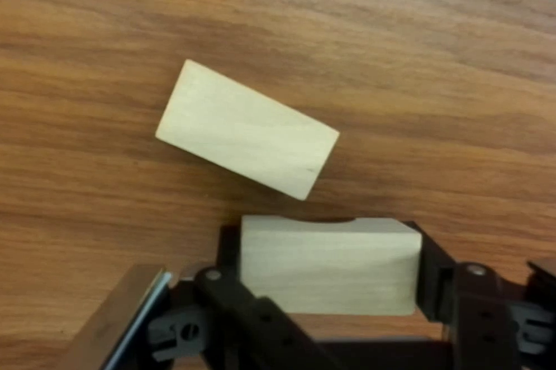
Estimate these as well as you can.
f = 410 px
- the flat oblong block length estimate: 6cm
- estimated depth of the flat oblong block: 15cm
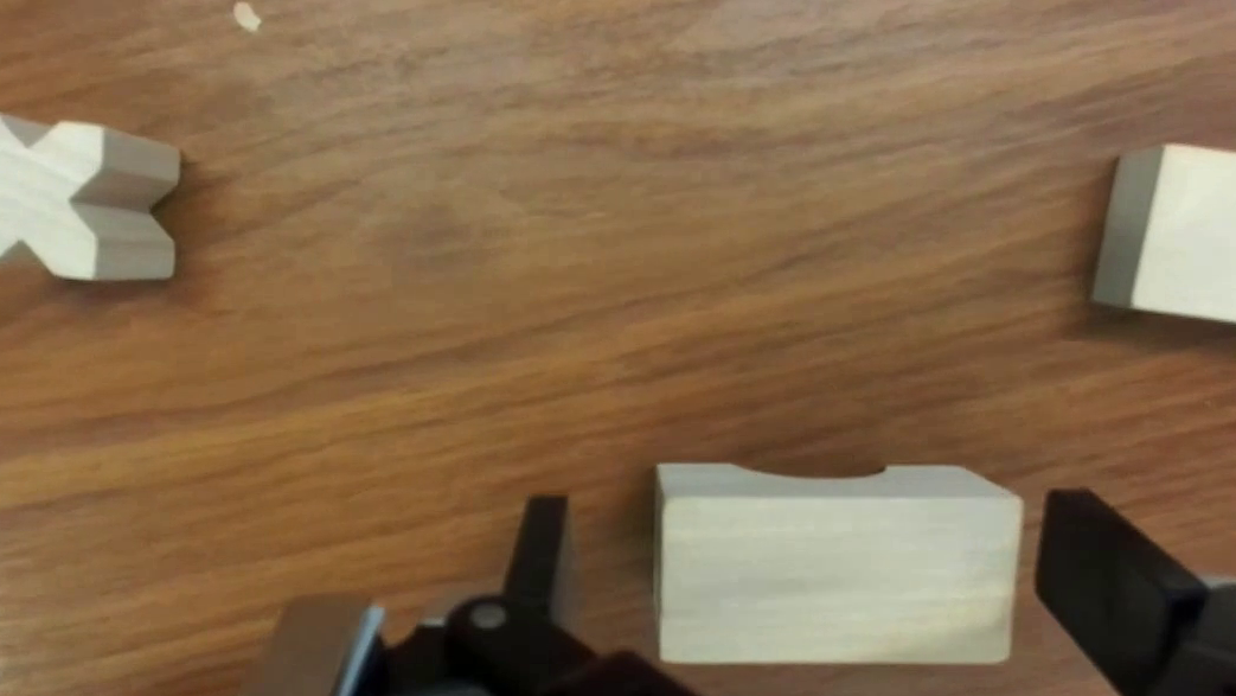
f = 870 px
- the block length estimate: 6cm
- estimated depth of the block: 15cm
